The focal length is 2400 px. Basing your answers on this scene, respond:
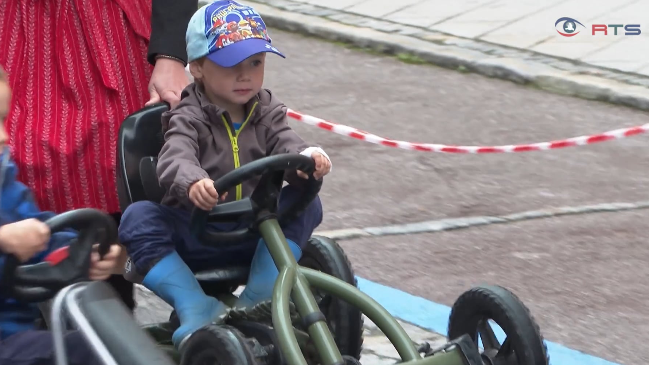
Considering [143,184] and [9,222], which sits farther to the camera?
[143,184]

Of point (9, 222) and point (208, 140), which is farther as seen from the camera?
point (208, 140)

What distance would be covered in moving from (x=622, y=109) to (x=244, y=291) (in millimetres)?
9461

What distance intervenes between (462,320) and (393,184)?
6069 millimetres

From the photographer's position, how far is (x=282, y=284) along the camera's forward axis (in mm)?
6641

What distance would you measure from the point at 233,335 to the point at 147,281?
2.59ft

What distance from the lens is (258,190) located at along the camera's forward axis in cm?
693

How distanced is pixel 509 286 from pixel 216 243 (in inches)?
137

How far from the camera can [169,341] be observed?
7.55m

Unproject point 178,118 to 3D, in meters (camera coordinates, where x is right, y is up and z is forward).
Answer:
(-0.44, 0.19, 7.15)

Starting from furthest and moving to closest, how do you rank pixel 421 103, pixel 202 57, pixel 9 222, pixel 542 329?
1. pixel 421 103
2. pixel 542 329
3. pixel 202 57
4. pixel 9 222

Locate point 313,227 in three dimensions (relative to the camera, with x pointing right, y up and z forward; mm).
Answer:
(-36, -144, 7605)

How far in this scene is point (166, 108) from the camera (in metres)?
7.54

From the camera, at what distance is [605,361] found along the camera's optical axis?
345 inches

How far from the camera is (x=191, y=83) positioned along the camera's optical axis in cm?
763

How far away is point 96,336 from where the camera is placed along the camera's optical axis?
187 inches

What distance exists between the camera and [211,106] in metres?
7.19

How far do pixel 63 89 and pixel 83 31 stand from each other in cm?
19

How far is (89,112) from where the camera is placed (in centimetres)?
751

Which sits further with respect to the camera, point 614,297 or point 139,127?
point 614,297

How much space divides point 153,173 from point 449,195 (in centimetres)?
575

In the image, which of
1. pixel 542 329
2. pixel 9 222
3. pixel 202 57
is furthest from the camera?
pixel 542 329

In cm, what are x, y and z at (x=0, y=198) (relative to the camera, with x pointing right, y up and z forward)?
(-78, -4, 578)
